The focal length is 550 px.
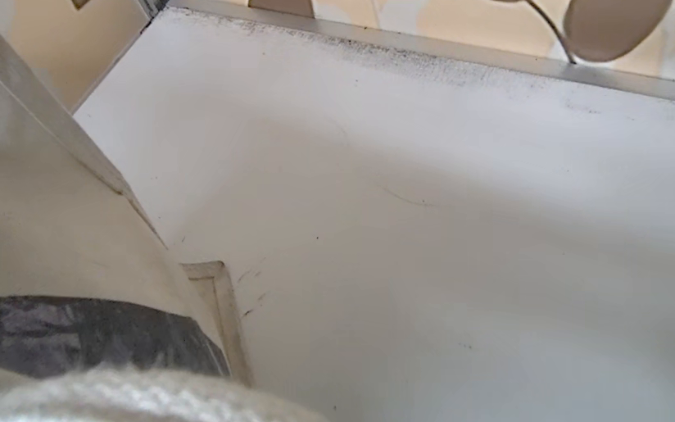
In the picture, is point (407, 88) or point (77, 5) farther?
point (77, 5)

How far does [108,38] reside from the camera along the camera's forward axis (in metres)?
0.701

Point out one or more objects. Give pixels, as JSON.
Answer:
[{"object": "white handle", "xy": [103, 416]}]

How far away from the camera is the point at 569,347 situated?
13.61 inches

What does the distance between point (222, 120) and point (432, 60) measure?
0.207 metres

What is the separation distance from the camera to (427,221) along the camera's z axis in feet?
1.379

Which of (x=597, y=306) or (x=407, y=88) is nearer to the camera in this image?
(x=597, y=306)

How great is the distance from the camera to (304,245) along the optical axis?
0.438 metres

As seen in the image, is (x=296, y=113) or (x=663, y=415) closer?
(x=663, y=415)

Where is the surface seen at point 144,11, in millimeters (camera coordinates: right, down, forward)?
(-249, -243, 722)

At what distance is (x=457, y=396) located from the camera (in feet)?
1.143

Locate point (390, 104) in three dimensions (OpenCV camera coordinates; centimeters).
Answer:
(4.9, -8.9, 49.1)

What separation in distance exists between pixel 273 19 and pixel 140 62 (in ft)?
0.512

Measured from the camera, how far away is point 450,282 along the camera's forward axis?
39.0 cm

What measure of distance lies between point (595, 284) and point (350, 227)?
0.181 m

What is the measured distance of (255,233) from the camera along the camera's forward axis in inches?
17.99

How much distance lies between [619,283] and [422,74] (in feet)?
0.788

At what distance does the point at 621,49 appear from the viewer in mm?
449
